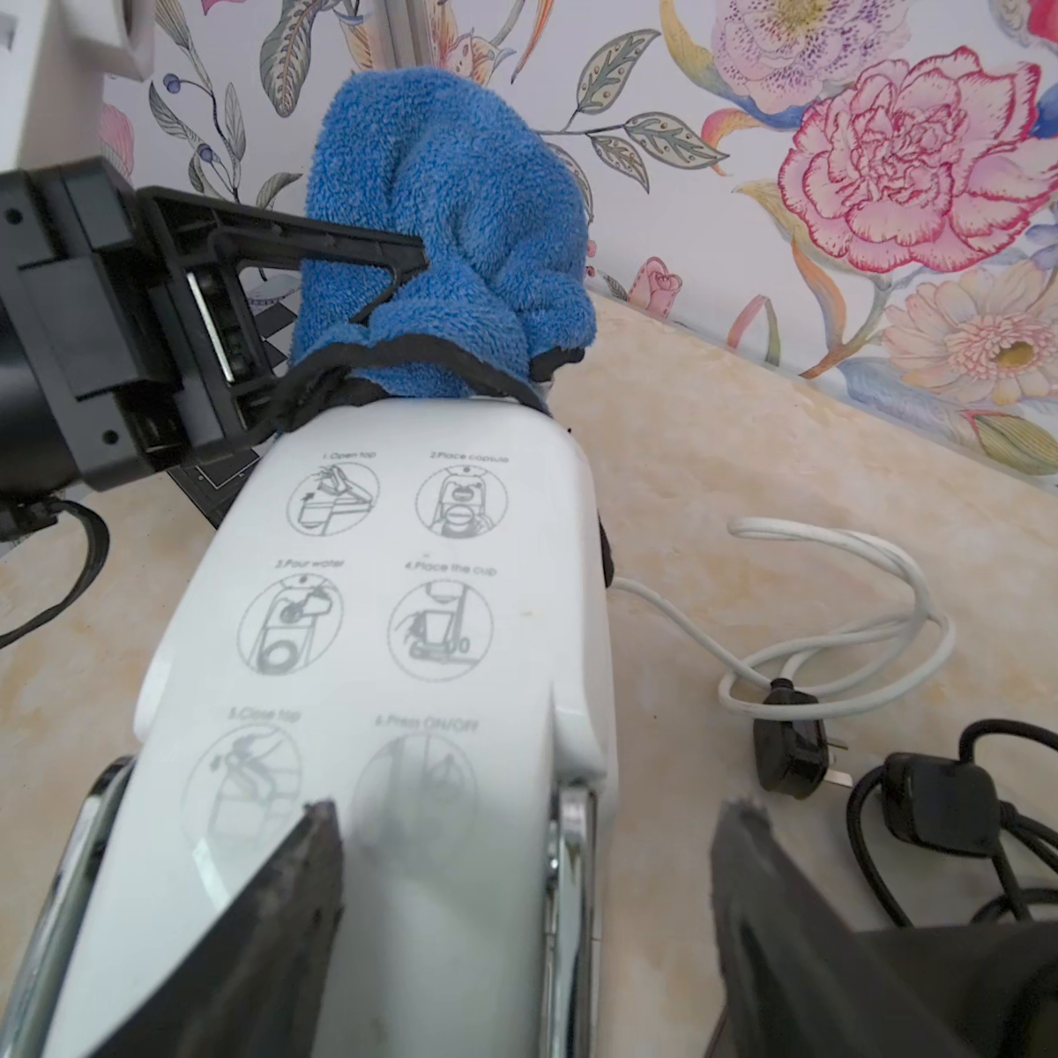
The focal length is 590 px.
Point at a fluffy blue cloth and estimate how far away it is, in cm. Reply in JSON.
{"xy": [451, 237], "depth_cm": 18.5}
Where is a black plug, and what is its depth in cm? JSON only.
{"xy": [936, 796], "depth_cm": 28.0}
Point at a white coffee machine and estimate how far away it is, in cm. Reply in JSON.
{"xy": [396, 642], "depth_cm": 11.9}
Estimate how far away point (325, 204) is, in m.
0.178
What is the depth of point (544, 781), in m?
0.104
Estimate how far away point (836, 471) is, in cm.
43.8
